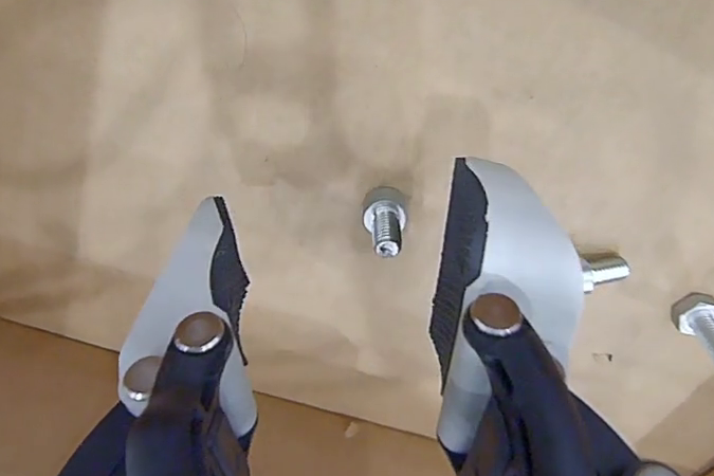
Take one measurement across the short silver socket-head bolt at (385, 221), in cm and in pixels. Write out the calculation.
Actual size ≈ 2.0 cm
Edges: (385, 186), (385, 257)
Size in pixels = 257 − 186 = 71 px
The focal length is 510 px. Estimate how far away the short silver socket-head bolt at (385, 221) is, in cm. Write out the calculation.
Distance = focal length × actual size ÷ size in pixels = 510 × 2.0 ÷ 71 = 14.4 cm
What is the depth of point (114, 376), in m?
0.174
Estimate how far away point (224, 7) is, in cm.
12.0
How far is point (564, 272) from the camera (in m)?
0.093
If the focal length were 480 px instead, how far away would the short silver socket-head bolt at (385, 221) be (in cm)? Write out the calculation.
Distance = focal length × actual size ÷ size in pixels = 480 × 2.0 ÷ 71 = 13.5 cm
